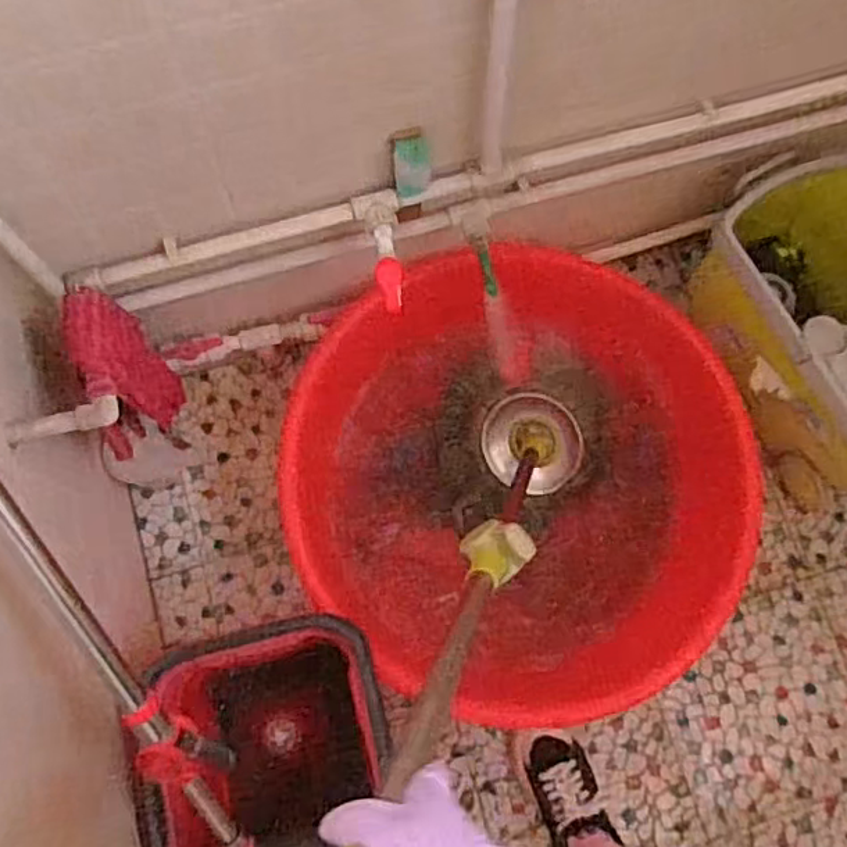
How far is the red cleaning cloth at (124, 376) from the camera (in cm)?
93.4
